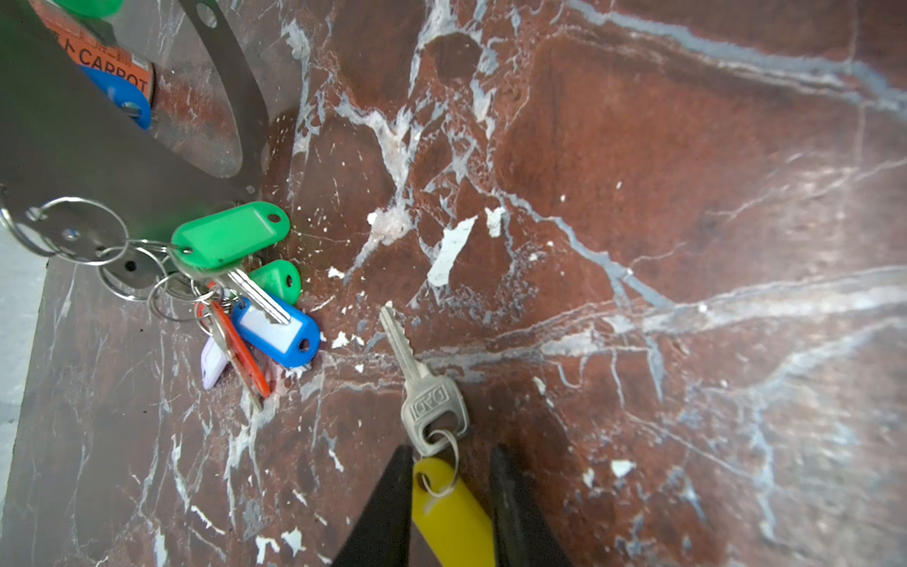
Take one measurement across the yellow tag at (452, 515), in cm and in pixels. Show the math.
True size ≈ 1.8 cm
Edge pixels: (422, 535), (476, 500)
Size in the image = √((476 - 422)² + (535 - 500)²) = 64 px
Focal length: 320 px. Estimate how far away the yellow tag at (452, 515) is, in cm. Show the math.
Distance = focal length × true size / size in the image = 320 × 1.8 / 64 = 9.0 cm
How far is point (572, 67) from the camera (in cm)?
10.2
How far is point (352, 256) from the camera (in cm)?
14.0
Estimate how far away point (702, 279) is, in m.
0.080
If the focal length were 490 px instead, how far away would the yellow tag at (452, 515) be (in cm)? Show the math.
Distance = focal length × true size / size in the image = 490 × 1.8 / 64 = 13.8 cm
